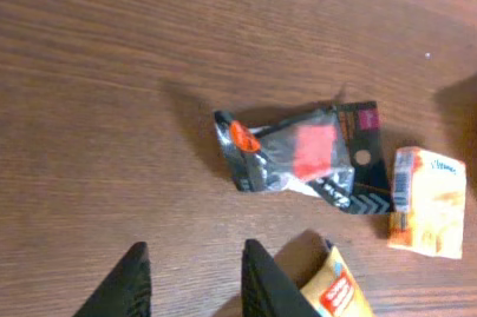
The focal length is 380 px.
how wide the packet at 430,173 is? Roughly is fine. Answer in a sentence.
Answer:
It measures about 5 centimeters.
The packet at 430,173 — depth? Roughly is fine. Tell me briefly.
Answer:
Somewhere near 27 centimeters.
